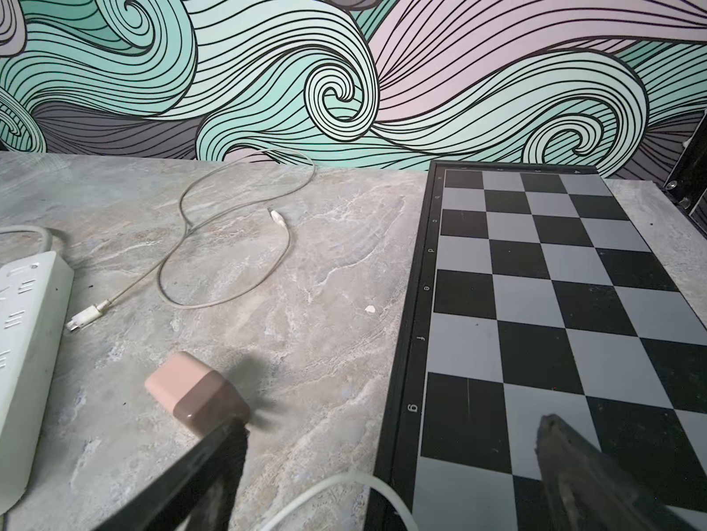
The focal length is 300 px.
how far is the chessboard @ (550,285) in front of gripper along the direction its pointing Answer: approximately 0.114 metres
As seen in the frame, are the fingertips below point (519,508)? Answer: no
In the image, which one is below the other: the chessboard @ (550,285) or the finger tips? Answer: the finger tips
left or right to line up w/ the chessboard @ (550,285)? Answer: right
